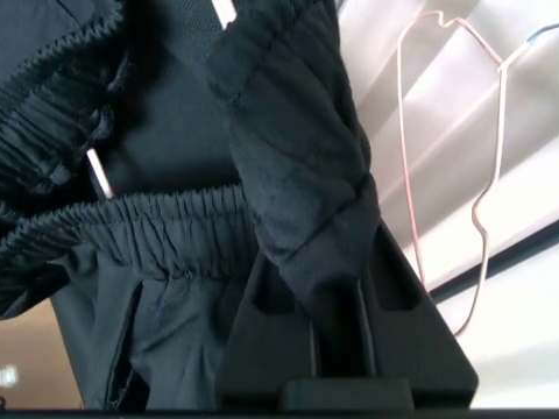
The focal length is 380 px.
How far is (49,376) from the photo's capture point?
102.6 cm

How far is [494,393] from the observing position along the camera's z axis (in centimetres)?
87.4

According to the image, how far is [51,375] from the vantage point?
3.369ft

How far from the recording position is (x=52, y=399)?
39.44 inches
